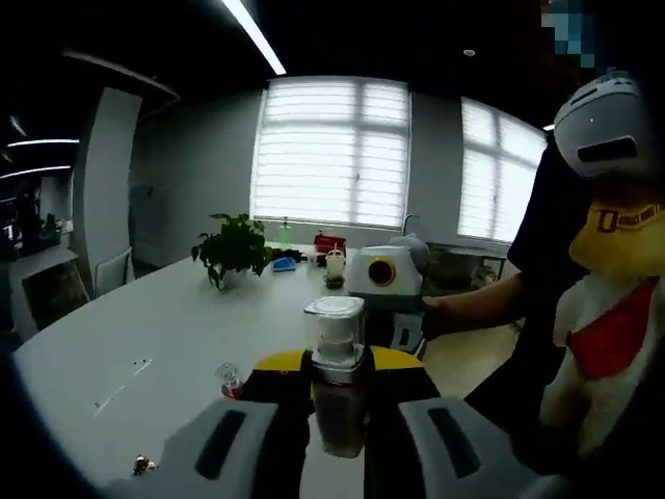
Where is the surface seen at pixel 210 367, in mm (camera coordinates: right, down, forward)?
(-334, 313, 444)

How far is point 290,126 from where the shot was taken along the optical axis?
7.373 ft

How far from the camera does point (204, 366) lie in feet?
1.446

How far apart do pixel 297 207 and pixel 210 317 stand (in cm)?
191.3

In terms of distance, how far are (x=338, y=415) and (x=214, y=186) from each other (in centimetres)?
288.0

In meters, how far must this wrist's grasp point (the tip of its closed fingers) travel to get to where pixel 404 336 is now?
0.089

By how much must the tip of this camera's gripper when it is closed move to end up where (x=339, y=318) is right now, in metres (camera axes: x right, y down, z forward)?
(0.003, -0.018, -0.026)

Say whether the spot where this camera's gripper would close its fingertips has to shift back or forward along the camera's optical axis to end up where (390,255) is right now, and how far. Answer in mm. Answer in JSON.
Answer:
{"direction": "forward", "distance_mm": 80}

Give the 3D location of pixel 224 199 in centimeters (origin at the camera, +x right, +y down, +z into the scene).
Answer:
(-138.3, -60.9, 240.0)

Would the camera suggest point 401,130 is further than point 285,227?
Yes

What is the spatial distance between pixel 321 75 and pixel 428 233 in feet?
7.548

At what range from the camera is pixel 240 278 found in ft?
3.289

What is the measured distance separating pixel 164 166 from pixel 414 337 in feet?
11.846

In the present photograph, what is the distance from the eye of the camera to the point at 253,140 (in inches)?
88.88

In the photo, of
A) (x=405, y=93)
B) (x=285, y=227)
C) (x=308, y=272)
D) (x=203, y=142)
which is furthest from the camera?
(x=203, y=142)

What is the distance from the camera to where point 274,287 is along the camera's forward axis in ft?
3.322

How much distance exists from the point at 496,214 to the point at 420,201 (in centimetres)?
113.7

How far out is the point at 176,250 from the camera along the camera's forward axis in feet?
8.370

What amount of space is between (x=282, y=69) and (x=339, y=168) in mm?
1350

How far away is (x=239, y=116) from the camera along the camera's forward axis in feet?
7.195

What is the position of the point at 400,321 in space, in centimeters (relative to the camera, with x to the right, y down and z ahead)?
(6.2, 7.2, 20.1)

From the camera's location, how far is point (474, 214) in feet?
7.567

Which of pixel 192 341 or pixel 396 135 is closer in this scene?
pixel 192 341

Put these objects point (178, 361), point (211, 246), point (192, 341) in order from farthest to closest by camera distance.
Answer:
1. point (211, 246)
2. point (192, 341)
3. point (178, 361)

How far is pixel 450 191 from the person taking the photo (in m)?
2.255

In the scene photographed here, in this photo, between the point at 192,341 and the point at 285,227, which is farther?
the point at 285,227

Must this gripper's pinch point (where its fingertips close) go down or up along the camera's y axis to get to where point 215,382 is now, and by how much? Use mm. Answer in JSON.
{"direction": "down", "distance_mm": 275}
